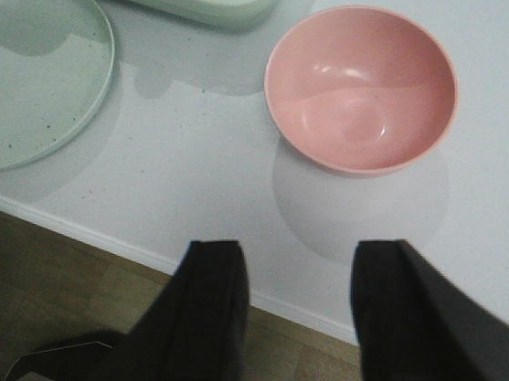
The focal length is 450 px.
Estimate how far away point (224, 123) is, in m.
0.367
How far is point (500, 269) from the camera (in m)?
0.323
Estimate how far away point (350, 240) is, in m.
0.331
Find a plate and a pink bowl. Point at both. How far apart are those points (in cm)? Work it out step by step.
Plate: at (57, 42), depth ~ 38.8 cm
Pink bowl: at (361, 83), depth ~ 36.0 cm
Gap across the image ~ 25.9 cm
Depth gap = 38.8 - 36.0 = 2.8 cm
Total distance = sqrt(gap across the image**2 + depth gap**2) = sqrt(25.9**2 + 2.8**2) = 26.1 cm
